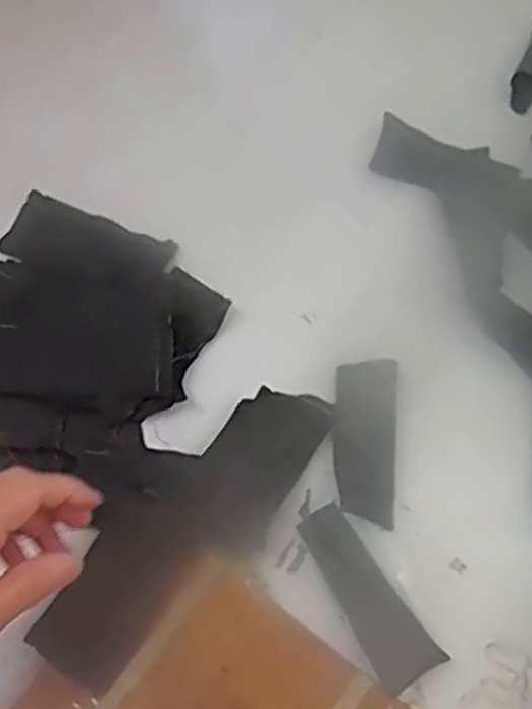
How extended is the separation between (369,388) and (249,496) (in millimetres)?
105

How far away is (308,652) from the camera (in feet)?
1.386

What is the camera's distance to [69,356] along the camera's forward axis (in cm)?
48.7

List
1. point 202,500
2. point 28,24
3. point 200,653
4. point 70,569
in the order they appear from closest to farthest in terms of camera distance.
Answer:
point 70,569, point 200,653, point 202,500, point 28,24

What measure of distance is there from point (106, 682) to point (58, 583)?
0.325ft

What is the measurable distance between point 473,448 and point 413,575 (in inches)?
3.67

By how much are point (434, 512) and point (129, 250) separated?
0.268 metres

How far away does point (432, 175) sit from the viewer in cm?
58.3

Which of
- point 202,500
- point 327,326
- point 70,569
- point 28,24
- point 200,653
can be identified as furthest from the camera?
point 28,24

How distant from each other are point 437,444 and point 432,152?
0.729 ft

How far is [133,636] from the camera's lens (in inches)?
16.44

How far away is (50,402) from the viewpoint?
0.479 meters

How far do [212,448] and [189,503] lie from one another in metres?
0.038

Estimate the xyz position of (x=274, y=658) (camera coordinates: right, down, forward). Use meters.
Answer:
(0.005, 0.167, 0.418)

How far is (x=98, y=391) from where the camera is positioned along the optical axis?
18.96 inches

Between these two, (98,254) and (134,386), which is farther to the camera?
(98,254)

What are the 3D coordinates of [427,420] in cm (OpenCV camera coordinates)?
(10.2, 4.3, 50.5)

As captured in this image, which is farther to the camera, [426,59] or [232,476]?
[426,59]

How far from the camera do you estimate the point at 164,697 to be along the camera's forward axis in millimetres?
403

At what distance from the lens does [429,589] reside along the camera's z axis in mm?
453

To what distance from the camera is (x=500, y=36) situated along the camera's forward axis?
66.4cm

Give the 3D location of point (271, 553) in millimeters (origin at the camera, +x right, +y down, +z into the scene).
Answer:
(3, 117, 450)
